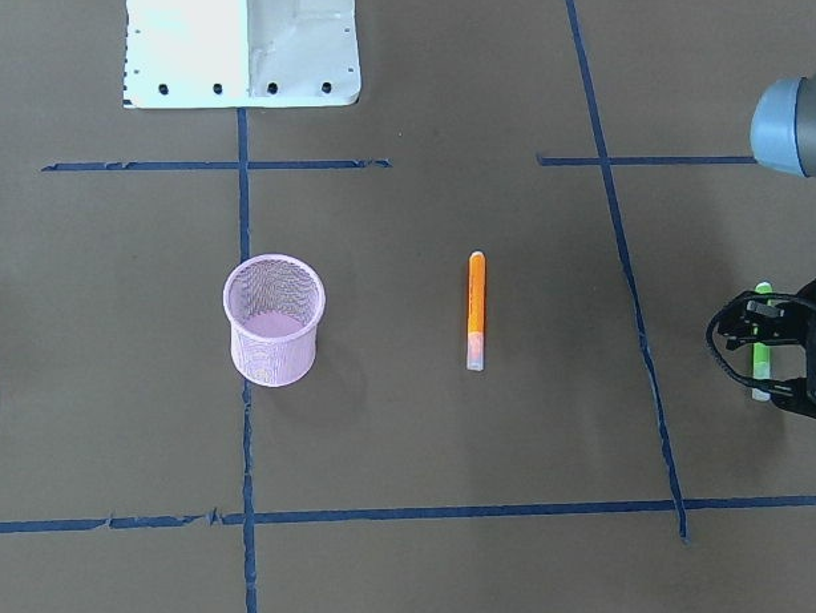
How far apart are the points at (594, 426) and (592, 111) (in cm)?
40.3
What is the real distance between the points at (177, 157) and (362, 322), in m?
0.28
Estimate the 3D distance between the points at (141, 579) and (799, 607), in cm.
58.7
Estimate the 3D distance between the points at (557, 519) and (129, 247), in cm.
50.4
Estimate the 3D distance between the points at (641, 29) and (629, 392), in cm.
49.1
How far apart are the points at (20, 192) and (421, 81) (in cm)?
46.9
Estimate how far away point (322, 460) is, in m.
0.86
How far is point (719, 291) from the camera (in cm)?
96.0
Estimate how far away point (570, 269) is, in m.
0.96
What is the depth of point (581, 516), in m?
0.85
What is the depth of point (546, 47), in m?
1.08
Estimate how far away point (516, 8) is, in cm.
111.8
